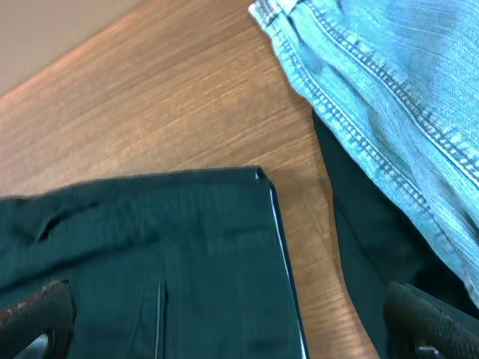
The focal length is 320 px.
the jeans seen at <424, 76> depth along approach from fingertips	12.3 centimeters
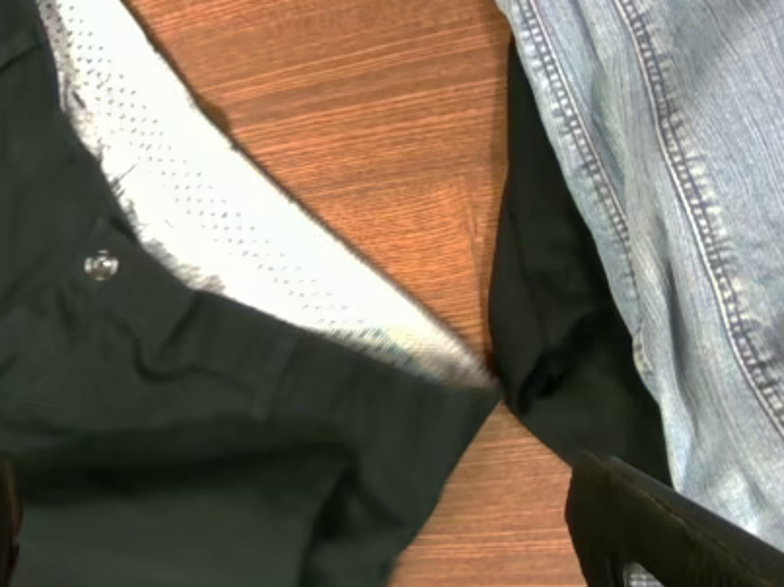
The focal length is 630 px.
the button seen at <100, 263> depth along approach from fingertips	22.0 centimeters
